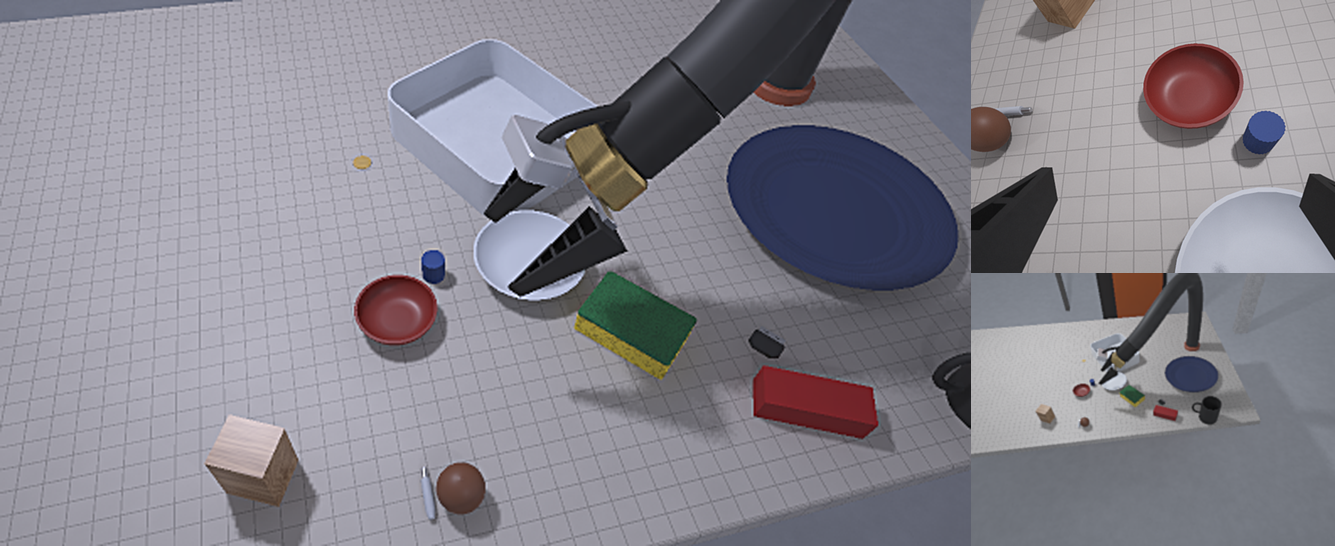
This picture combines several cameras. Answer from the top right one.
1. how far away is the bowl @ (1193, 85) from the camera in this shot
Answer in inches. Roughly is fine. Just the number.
9
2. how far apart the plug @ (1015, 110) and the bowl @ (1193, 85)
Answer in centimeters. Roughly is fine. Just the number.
18
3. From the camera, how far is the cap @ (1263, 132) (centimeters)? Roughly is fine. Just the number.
18
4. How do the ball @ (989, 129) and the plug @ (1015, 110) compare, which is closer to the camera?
ball
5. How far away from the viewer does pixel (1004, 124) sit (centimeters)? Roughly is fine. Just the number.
23
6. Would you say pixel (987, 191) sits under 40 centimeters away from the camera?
yep
